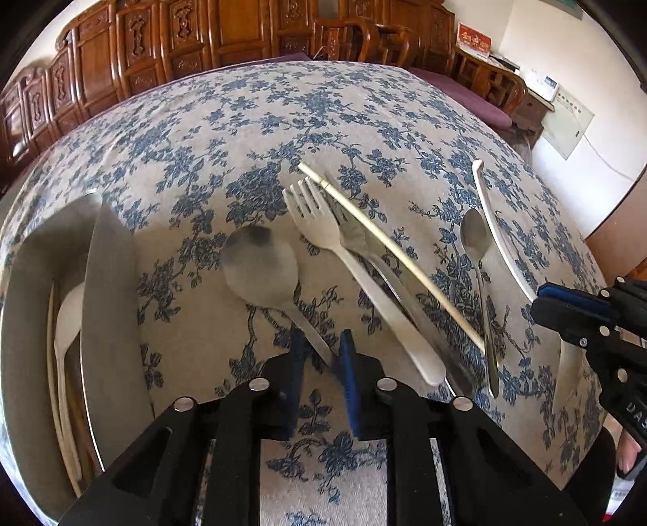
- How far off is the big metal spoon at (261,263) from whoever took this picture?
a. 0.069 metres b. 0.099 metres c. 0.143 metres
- c
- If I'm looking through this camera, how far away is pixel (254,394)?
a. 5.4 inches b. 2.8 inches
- b
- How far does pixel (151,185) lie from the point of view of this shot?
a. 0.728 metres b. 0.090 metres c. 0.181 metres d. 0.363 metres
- c
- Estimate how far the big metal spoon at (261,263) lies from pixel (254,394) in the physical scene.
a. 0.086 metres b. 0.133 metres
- a
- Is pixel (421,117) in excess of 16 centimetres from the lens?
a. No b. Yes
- b
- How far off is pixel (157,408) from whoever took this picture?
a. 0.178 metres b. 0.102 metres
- b
